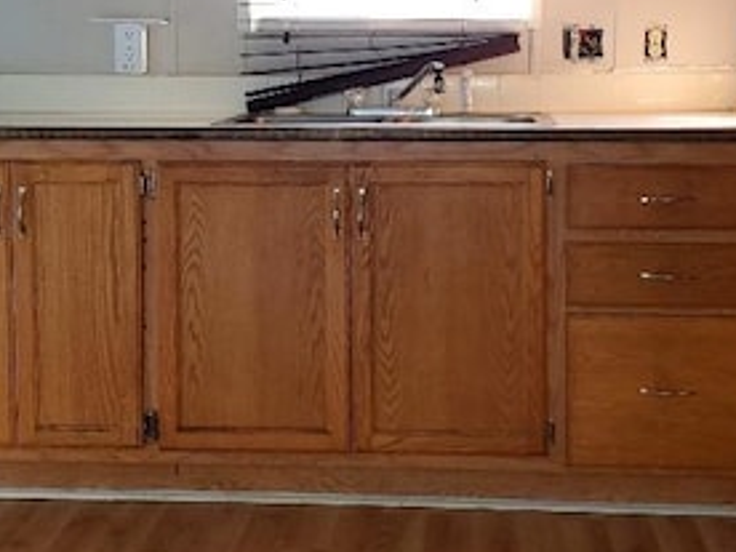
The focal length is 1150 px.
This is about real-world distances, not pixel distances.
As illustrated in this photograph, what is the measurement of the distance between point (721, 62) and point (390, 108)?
3.11 feet

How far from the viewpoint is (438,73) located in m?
3.21

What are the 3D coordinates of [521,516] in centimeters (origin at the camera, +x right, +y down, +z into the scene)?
(37, 58, 287)

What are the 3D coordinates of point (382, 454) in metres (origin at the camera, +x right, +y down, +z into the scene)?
(0.04, 0.43, 2.86)

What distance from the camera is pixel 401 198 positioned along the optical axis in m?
2.74

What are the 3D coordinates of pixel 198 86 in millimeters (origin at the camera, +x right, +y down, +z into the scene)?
(-496, -555, 3317)

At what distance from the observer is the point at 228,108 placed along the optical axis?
3.33 m

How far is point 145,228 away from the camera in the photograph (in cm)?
280

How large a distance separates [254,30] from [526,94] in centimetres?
81

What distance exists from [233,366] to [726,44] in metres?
1.64

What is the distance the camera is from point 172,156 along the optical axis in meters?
2.76

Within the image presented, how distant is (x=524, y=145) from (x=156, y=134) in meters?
0.88

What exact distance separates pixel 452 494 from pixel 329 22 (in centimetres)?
135

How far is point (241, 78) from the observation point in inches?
130

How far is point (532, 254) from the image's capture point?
2.75 meters

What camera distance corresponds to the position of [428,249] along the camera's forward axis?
9.06 feet

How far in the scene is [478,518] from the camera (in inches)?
112

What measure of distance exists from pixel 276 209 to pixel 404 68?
69cm
